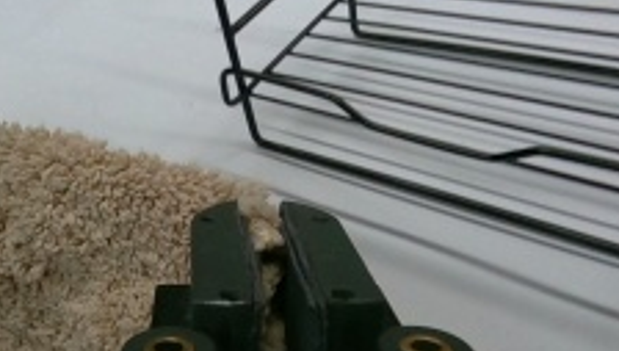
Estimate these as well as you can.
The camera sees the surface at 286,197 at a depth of 28 centimetres.
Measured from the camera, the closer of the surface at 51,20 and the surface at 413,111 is the surface at 413,111.
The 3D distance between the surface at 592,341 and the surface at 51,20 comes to 43 centimetres.
